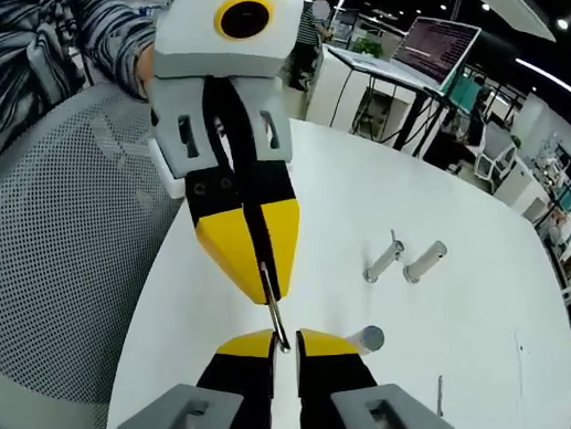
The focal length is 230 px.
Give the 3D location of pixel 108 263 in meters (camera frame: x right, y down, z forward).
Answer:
(-0.174, 0.046, 0.179)

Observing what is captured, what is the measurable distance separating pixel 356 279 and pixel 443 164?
7.968 feet

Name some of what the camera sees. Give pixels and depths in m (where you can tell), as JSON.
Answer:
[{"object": "thin cotter pin", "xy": [271, 301], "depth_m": 0.105}, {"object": "mesh chair", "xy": [51, 290]}]

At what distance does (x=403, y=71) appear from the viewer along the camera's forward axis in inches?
20.95

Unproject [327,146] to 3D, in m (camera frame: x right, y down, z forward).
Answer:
(0.080, -0.130, 0.429)

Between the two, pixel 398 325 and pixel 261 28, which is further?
pixel 398 325

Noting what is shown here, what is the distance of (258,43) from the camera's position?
98mm

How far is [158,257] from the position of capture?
0.699 feet

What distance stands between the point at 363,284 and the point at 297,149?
254mm

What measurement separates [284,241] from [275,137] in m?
0.058

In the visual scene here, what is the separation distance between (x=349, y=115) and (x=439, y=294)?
1.928 metres

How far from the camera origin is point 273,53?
0.108 m

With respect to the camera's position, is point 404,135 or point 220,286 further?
point 404,135

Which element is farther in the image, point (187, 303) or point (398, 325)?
point (398, 325)

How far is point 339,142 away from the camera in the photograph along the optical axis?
1.497ft

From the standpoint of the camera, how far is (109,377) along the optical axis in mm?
139

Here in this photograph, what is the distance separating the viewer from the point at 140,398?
118 millimetres

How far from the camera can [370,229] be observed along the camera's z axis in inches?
11.91
